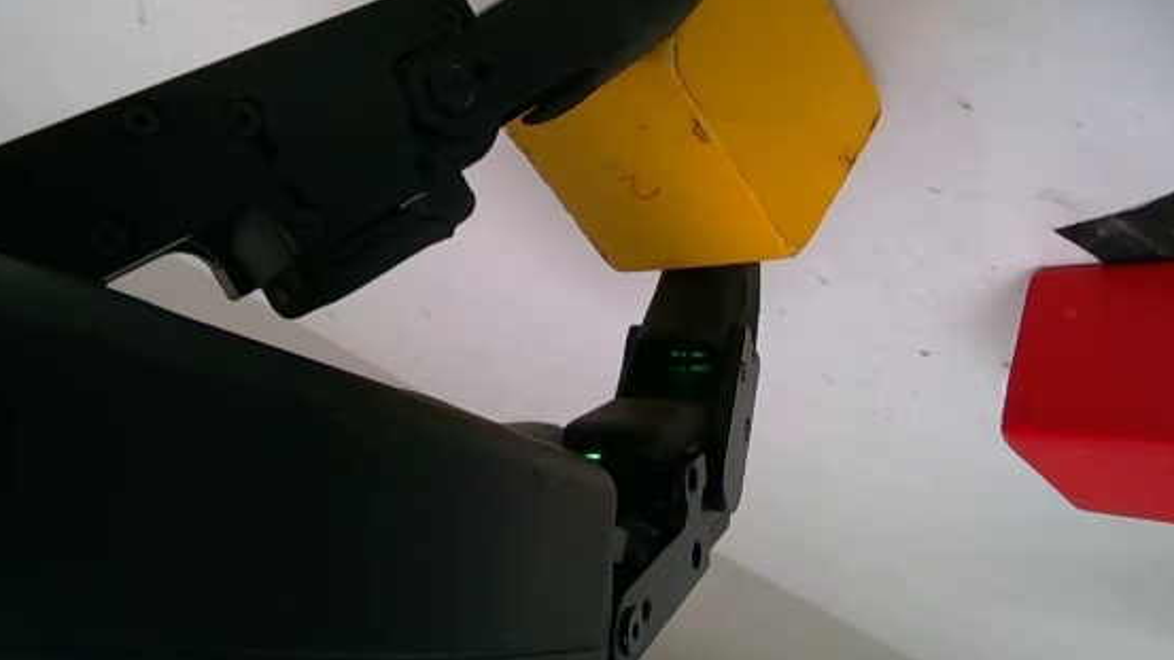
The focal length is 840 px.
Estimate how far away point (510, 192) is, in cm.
30.5
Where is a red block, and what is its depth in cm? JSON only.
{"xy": [1111, 376], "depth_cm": 18.1}
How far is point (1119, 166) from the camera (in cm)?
17.2
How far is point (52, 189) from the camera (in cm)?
6.9
